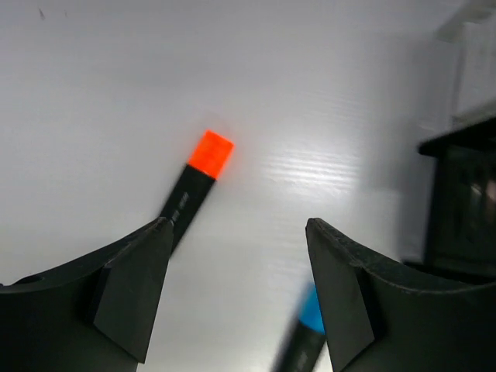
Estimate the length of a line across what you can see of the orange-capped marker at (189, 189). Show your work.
Physical size ≈ 2.5 cm
Edges: (176, 181), (204, 198)
Size in pixels = sqrt((204 - 176)^2 + (198 - 181)^2) = 33 px
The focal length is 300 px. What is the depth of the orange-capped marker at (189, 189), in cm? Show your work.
Distance = focal length * physical size / size in pixels = 300 * 2.5 / 33 = 22.7 cm
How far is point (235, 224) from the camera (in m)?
0.244
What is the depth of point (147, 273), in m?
0.115
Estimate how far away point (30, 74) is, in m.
0.245
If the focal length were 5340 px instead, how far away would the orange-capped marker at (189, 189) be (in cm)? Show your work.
Distance = focal length * physical size / size in pixels = 5340 * 2.5 / 33 = 404.5 cm
